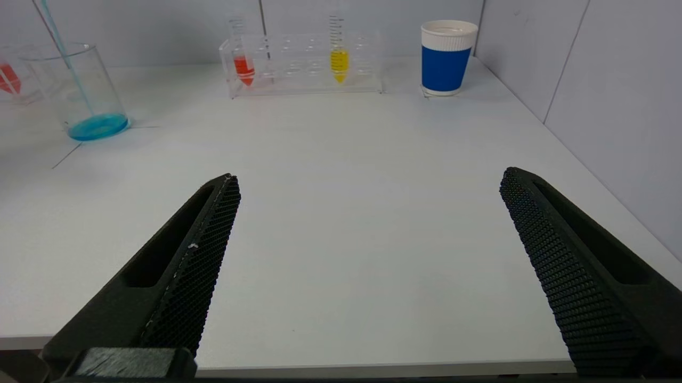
further back: the point at (622, 56) or the point at (447, 27)	The point at (447, 27).
nearest to cam (the point at (366, 145)|the point at (487, 348))	The point at (487, 348).
the point at (318, 350) observed depth	0.21 m.
the point at (485, 320)/the point at (552, 173) farther from lens	The point at (552, 173).
measured distance the point at (552, 173) to the point at (485, 320)	0.21 m.
Distance (the point at (487, 348), the point at (366, 145))	0.26 m.
